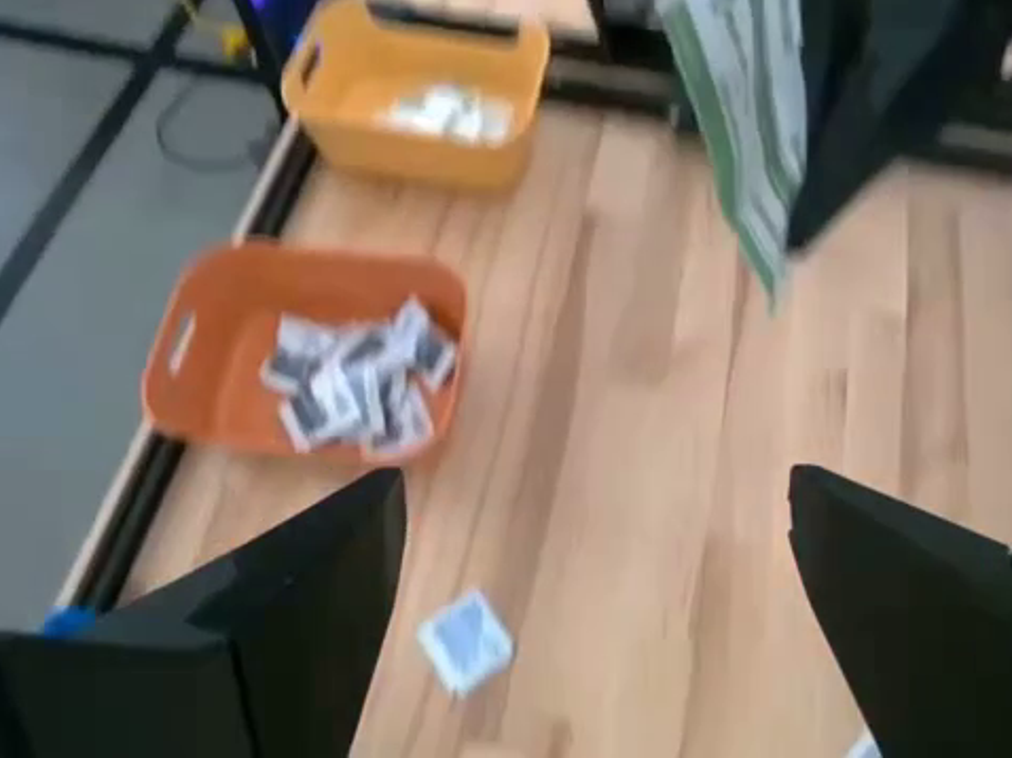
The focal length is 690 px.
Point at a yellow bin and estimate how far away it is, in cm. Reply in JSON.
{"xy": [382, 60], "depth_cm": 63.4}
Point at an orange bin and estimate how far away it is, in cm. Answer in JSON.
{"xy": [255, 280], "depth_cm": 51.0}
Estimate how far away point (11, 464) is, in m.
1.35
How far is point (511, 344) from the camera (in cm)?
54.1
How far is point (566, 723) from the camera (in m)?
0.43
